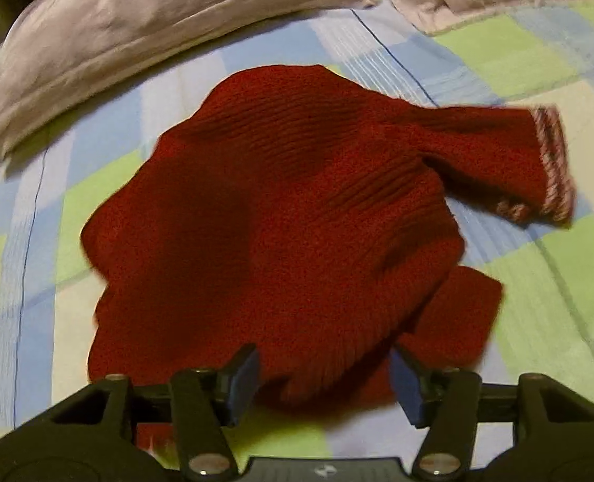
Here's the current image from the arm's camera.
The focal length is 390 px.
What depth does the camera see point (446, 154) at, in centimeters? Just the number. 30.2
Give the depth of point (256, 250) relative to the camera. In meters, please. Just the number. 0.316
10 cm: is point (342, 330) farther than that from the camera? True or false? True.
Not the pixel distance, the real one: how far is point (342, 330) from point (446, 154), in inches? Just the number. 6.5
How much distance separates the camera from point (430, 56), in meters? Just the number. 0.396
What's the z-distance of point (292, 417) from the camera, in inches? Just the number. 10.0
